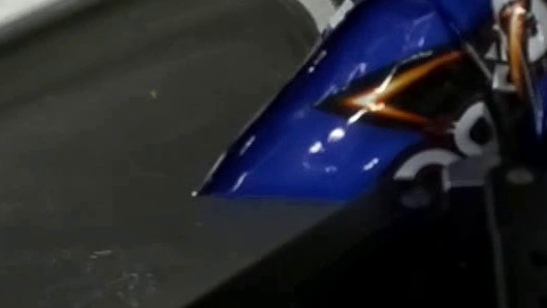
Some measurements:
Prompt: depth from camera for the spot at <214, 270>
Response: 46.1 centimeters

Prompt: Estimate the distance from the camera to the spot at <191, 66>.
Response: 41.1 centimeters

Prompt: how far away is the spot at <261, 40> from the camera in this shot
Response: 39.9 centimeters

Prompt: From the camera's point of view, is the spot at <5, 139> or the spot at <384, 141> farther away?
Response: the spot at <5, 139>

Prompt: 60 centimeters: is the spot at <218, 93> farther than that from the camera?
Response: no

